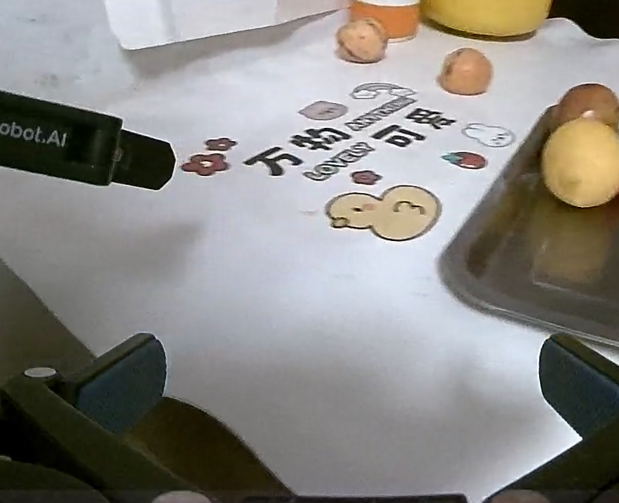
Prompt: I'd like the distance from the camera to the point at [449, 466]. [centimeters] A rough figure will do.
Response: 20

Prompt: camera to the point at [496, 357] distance pls
[centimeters] A rough figure will do.
Response: 24

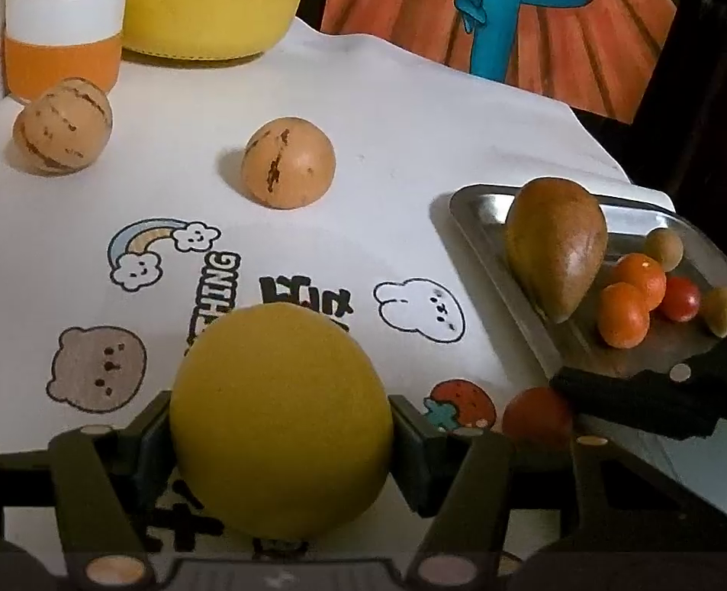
Prompt: I'd like the distance from the camera to the point at [156, 166]. [centimeters] A rough figure will do.
Response: 28

Prompt: camera to the point at [117, 15] distance pls
[centimeters] A rough figure will do.
Response: 29

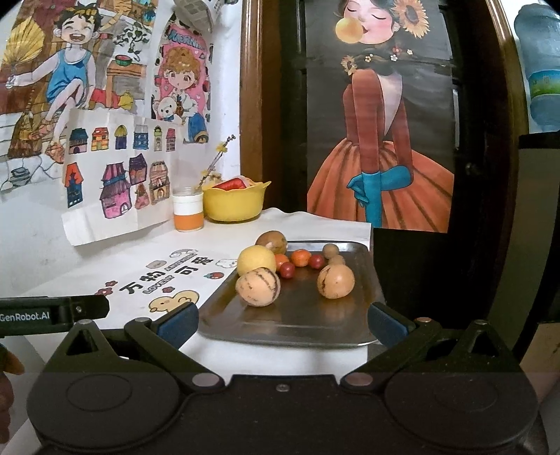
Prompt: I'd like the distance from the camera to the point at [353, 65]. [centimeters] A rough figure will do.
Response: 83

Prompt: camera to the point at [237, 112] distance pls
[centimeters] A rough figure will do.
Response: 80

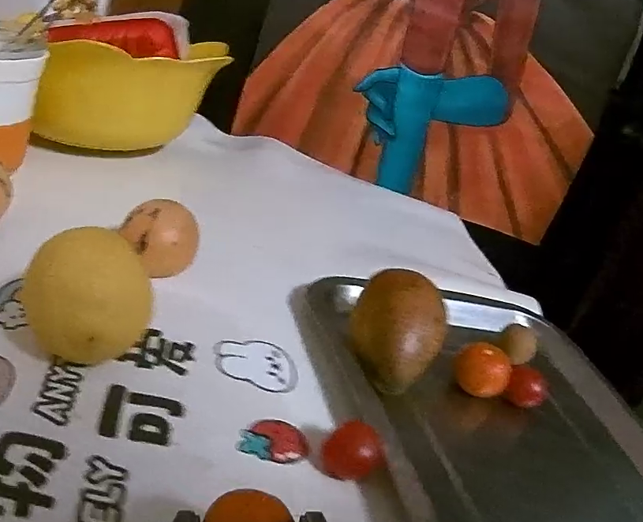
Prompt: I'd like the distance from the camera to the point at [325, 171]. [centimeters] A rough figure will do.
Response: 63

Prompt: camera to the point at [309, 220] distance pls
[centimeters] A rough figure will do.
Response: 48

